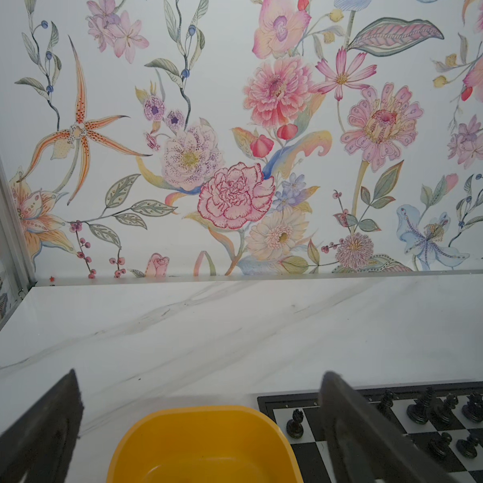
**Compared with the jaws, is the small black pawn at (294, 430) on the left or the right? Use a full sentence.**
In the photo, the small black pawn at (294, 430) is found to the right of the gripper.

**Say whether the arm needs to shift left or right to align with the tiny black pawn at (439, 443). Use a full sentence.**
With the gripper as reference, the tiny black pawn at (439, 443) sits to the right.

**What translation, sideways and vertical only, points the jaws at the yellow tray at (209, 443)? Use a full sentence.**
You point straight at the yellow tray after moving 10 mm right and 225 mm down.

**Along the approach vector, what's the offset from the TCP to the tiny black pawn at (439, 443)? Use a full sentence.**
To be level with the tiny black pawn at (439, 443), the gripper must still advance 100 mm.

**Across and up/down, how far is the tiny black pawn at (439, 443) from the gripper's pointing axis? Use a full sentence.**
Aligning the claw with the tiny black pawn at (439, 443) in the gripper frame takes 256 mm right and 227 mm down.

